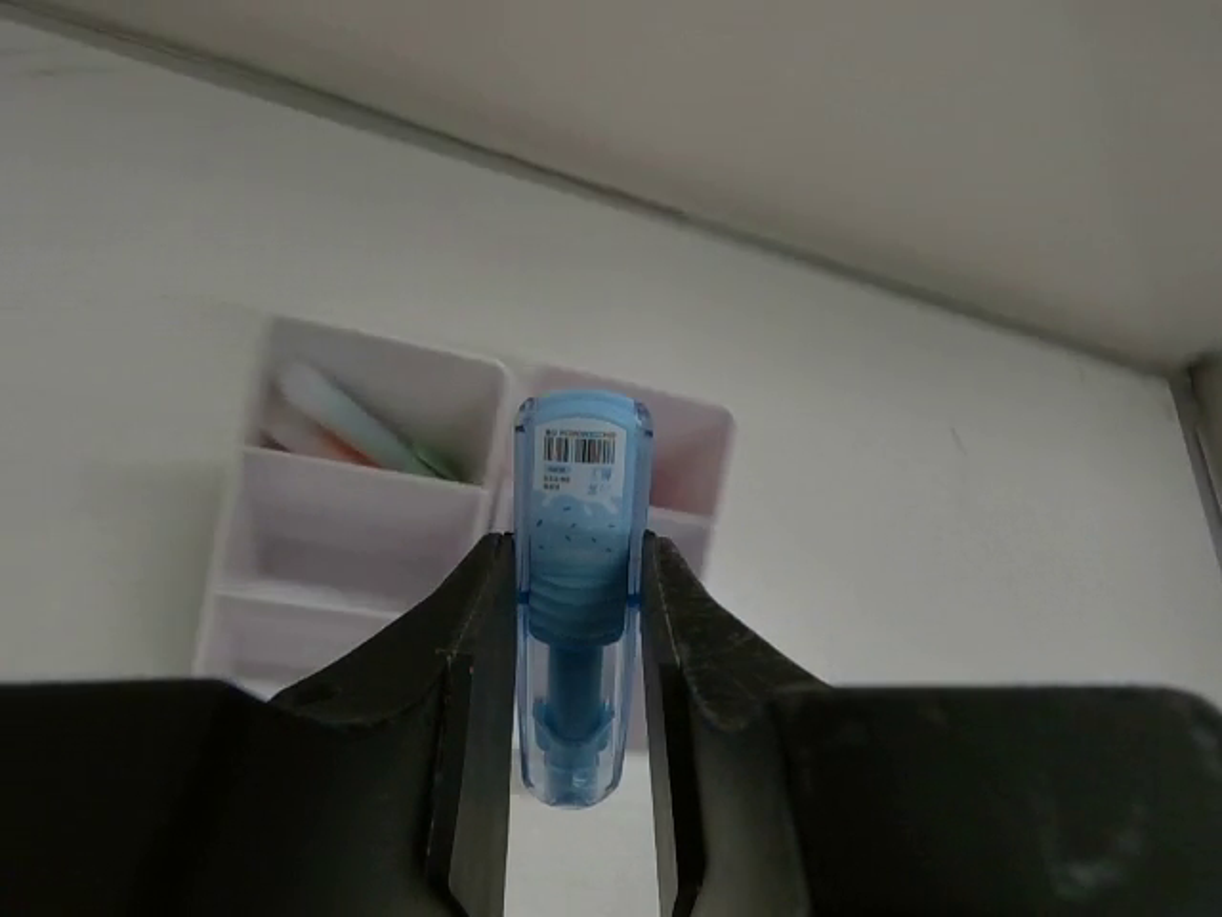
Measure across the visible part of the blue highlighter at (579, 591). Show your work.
True size ≈ 8.5 cm
Endpoints: (573, 807), (585, 393)
Apparent size = √((585 - 573)² + (807 - 393)²) = 414 px
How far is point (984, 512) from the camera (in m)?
0.549
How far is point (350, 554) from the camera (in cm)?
36.6
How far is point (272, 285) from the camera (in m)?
0.429
